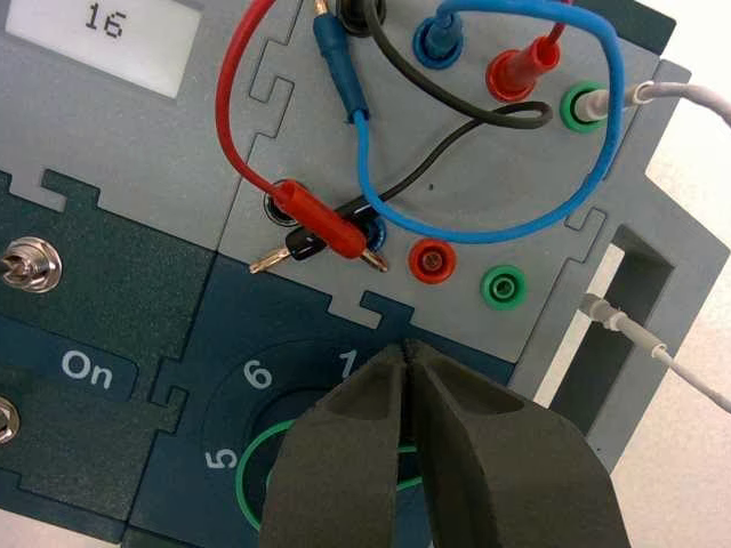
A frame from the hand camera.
The distance between the lens and the little screen located at column 105, row 34 is 135 millimeters.
As the crow flies, the little screen located at column 105, row 34 to pixel column 136, row 354 is 94 millimeters.
From the look of it, pixel column 564, row 133 is 140 millimeters from the camera.
